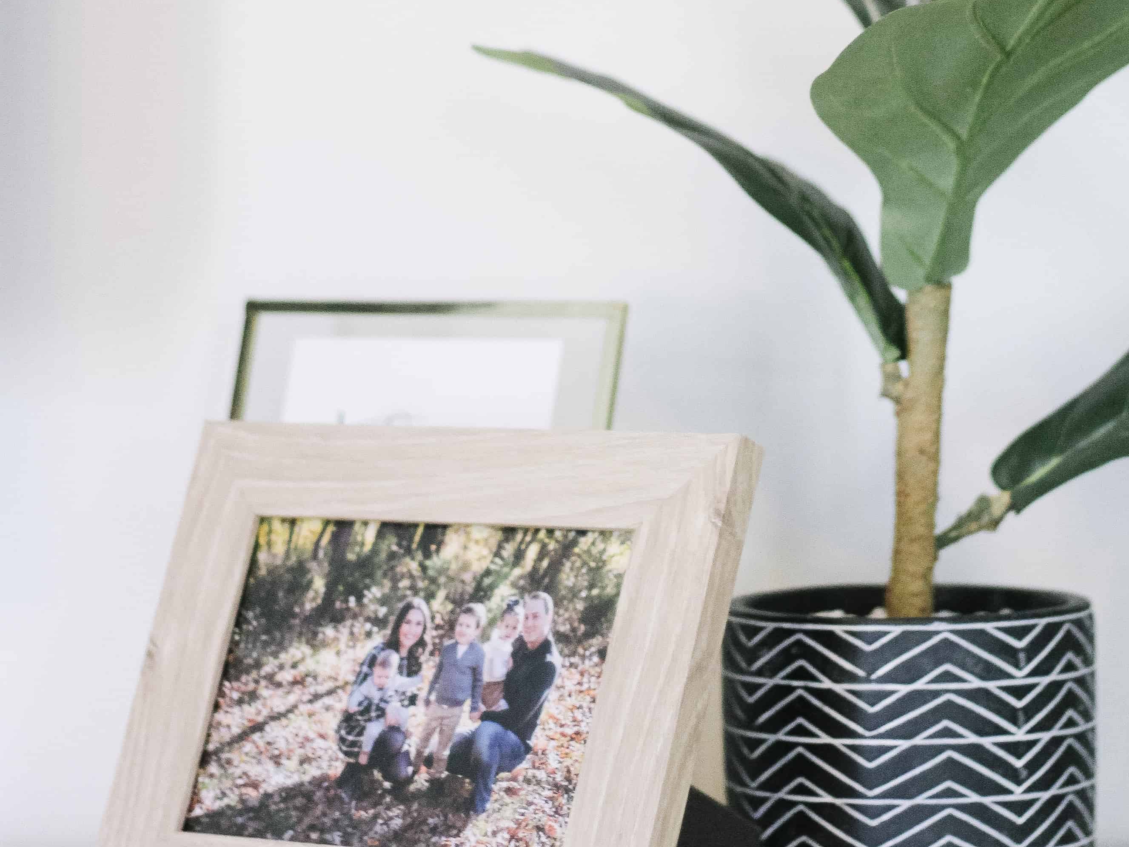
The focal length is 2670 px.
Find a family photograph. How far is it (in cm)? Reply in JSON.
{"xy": [409, 686], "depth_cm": 103.4}
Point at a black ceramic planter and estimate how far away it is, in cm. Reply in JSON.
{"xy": [914, 755], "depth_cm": 103.0}
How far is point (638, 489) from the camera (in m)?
1.027
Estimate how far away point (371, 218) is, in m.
1.273
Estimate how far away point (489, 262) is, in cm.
126.6
